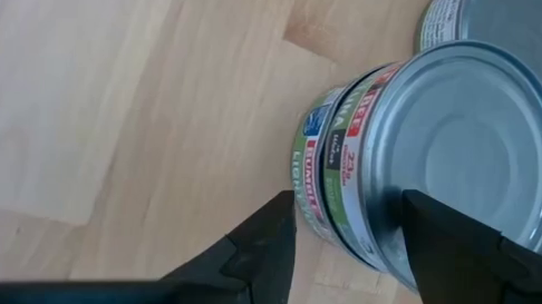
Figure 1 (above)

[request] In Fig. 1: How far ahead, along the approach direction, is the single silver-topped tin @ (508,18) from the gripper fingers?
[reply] 8.5 cm
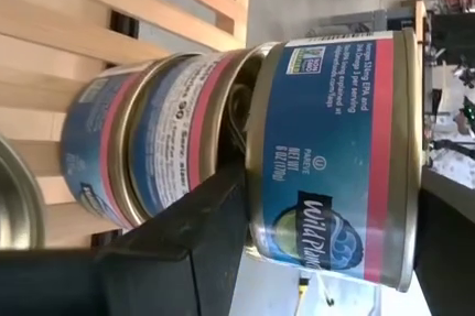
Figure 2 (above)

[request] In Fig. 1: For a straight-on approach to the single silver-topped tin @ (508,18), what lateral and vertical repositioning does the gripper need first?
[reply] right by 8.2 cm / up by 5.4 cm
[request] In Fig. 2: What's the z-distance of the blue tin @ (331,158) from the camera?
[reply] 9.1 cm
